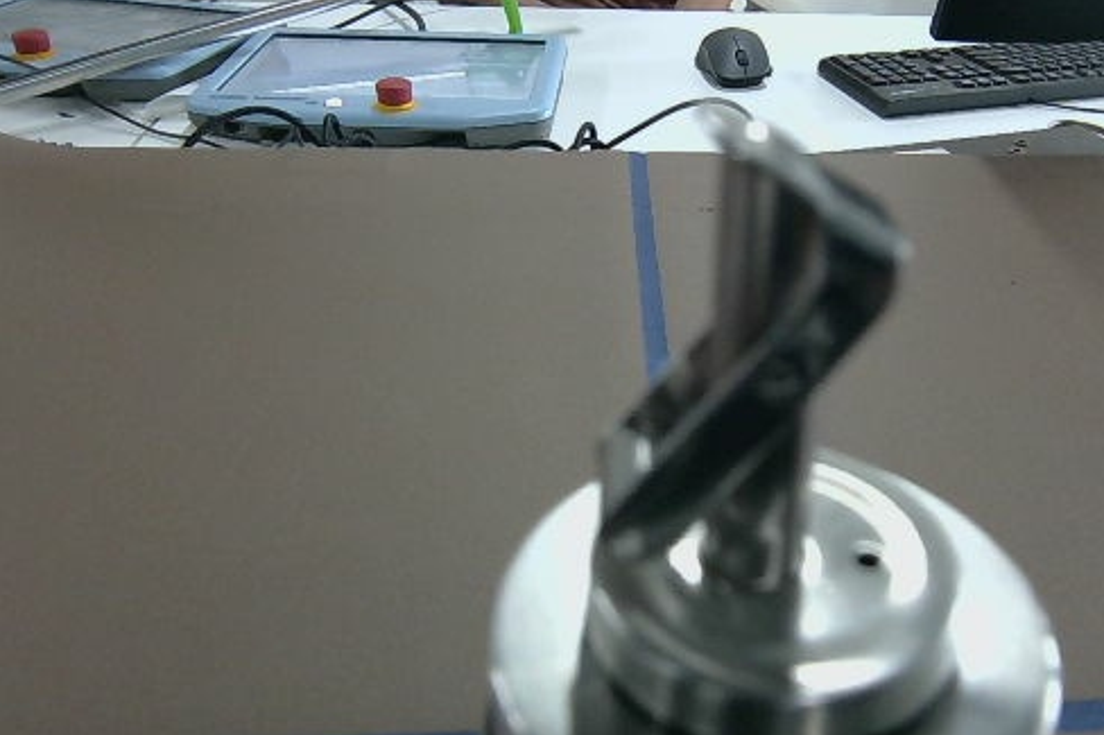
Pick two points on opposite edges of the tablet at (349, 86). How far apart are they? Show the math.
Actual size ≈ 30.0 cm
Endpoints: (200, 82), (558, 92)
Apparent size = √((558 − 200)² + (92 − 82)²) = 358 px
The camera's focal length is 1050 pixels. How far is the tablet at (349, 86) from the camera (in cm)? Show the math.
Depth = focal length × actual size ÷ apparent size = 1050 × 30.0 ÷ 358 = 88.0 cm
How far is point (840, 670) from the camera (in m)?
0.141
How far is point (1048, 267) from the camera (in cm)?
51.4
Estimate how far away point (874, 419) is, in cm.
40.2
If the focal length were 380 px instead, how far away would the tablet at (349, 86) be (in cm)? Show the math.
Depth = focal length × actual size ÷ apparent size = 380 × 30.0 ÷ 358 = 31.8 cm
